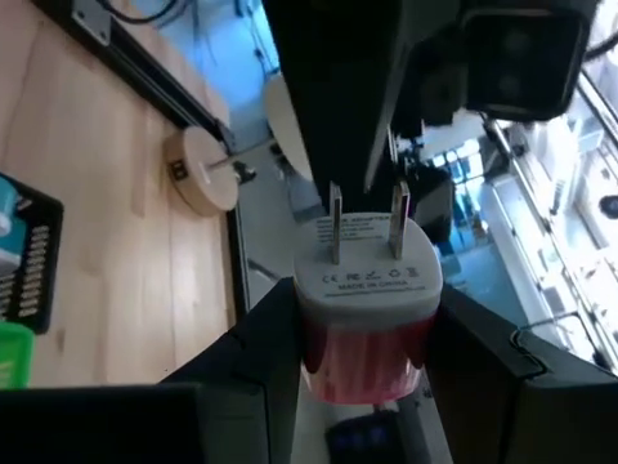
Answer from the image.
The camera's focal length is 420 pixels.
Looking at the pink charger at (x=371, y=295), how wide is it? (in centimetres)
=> roughly 2.8 centimetres
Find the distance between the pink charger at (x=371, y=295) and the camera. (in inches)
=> Looks like 3.2 inches.
